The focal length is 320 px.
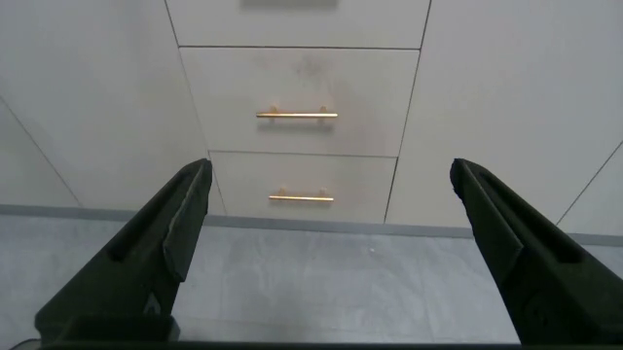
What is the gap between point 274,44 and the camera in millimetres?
514

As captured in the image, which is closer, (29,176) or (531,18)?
(531,18)

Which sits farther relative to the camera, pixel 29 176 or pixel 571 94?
pixel 29 176

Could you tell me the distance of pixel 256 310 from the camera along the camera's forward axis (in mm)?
739

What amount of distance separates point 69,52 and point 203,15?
0.869 ft

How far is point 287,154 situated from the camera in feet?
2.174

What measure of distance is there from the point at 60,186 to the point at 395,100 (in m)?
0.827

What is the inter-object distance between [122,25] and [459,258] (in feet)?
2.962

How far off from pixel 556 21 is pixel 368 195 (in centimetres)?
44.0

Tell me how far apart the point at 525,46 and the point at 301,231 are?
0.646 m

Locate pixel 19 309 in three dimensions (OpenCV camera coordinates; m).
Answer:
(-0.688, 0.319, 0.758)

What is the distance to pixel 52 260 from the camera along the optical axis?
2.797ft

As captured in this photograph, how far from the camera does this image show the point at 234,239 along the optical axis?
0.877 metres

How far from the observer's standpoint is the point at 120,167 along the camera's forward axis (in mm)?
737

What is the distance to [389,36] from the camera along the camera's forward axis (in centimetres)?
49.3

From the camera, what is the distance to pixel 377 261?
83.4 centimetres

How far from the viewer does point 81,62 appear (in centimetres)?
56.6

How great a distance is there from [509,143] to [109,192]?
2.988 feet

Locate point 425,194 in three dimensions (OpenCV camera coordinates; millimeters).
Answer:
(257, 44, 712)

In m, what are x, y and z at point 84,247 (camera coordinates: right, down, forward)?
(-0.623, 0.200, 0.878)
